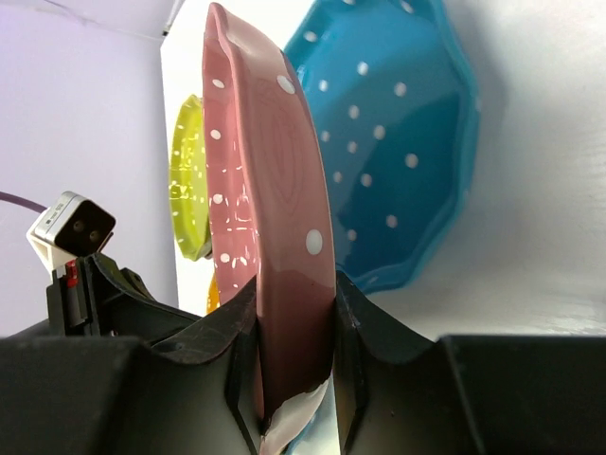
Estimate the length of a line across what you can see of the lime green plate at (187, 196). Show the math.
Real size: about 19.3 cm
Edge pixels: (183, 104), (192, 260)
Apparent size = sqrt((192 - 183)^2 + (260 - 104)^2) = 156 px
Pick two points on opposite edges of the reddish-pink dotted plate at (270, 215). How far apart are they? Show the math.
Real size: about 12.4 cm
Edge pixels: (251, 26), (287, 398)
Apparent size = sqrt((287 - 251)^2 + (398 - 26)^2) = 374 px
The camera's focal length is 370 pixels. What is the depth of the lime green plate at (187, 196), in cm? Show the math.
Distance = focal length * real size / apparent size = 370 * 19.3 / 156 = 45.8 cm
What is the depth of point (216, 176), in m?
0.241
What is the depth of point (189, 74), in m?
0.547
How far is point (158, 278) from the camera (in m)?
0.697
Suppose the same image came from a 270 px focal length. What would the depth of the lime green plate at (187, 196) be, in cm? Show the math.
Distance = focal length * real size / apparent size = 270 * 19.3 / 156 = 33.4 cm
